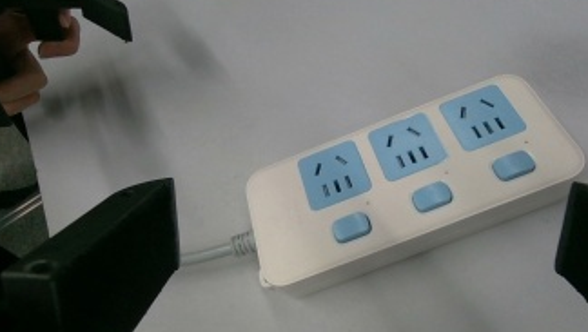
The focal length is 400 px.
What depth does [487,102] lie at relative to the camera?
0.20m

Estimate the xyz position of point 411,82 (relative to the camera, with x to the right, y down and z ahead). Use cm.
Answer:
(8.0, -5.7, 26.4)

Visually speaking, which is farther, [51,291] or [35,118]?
[35,118]

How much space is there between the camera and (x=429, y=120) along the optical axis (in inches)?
8.29

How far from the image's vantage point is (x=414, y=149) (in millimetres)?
205

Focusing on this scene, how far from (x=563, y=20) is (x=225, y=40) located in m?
0.26

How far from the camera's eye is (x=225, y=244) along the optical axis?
0.746 feet

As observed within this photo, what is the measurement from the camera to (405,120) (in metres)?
0.21

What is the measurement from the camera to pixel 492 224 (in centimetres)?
19.5

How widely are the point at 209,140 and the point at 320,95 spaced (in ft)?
0.29

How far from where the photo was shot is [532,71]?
0.24 metres

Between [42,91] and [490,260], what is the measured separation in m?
0.42

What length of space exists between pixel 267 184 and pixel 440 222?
0.10 m

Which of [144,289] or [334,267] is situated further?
[334,267]

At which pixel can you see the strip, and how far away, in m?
(412, 182), 0.196 m

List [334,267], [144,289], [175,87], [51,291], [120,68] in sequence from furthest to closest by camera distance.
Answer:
[120,68], [175,87], [334,267], [144,289], [51,291]

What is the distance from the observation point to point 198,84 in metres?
0.33

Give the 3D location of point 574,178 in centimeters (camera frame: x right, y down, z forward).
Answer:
(13.1, 0.6, 17.4)
